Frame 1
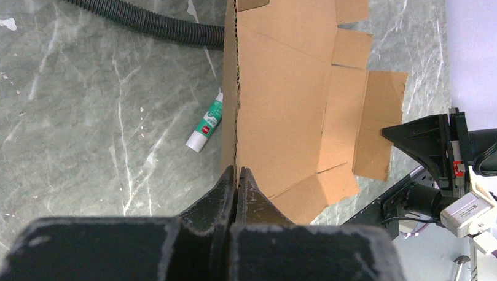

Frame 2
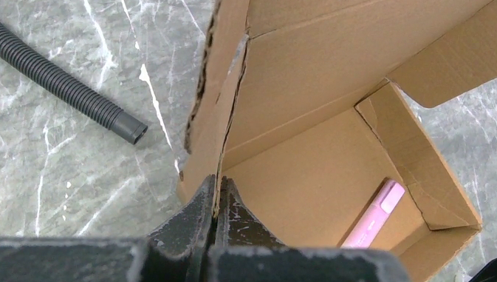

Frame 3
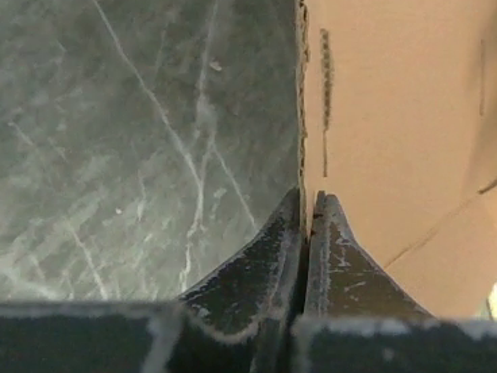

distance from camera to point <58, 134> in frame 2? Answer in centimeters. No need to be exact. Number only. 30
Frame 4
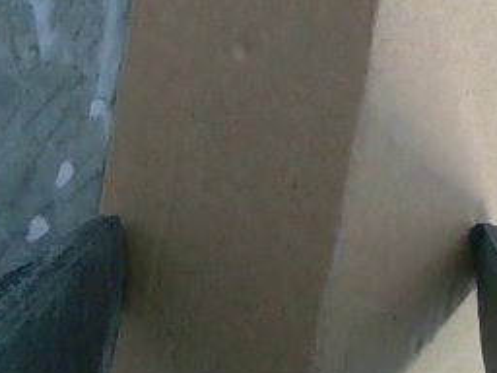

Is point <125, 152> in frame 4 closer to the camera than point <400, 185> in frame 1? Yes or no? yes
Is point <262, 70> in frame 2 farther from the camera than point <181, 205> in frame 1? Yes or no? no
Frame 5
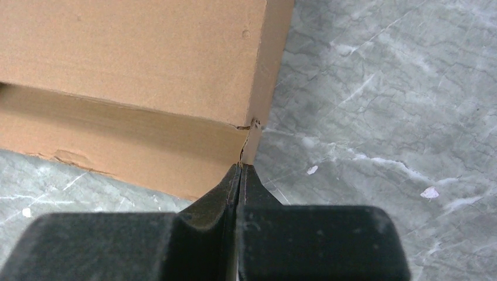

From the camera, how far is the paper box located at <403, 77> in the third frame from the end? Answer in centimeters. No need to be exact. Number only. 33
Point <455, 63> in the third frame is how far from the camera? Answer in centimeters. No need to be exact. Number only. 36
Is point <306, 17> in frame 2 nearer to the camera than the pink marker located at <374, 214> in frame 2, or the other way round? point <306, 17> in frame 2
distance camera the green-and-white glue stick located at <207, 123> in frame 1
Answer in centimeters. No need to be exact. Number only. 33
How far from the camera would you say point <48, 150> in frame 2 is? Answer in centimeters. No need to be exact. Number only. 29
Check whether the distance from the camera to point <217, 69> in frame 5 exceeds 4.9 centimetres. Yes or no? yes
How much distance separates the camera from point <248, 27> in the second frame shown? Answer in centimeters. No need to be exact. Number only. 11
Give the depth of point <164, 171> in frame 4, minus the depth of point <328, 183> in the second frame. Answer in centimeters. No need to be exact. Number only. -22
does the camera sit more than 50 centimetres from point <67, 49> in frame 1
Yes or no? no
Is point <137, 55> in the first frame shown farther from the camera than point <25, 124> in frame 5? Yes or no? yes
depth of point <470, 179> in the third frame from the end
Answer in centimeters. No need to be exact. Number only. 39
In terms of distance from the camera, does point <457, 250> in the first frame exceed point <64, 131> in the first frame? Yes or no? yes
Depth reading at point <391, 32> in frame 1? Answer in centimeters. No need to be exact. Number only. 51
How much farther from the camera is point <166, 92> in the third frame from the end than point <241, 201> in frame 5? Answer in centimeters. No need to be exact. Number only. 29
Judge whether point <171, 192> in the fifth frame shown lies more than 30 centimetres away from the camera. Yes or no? no
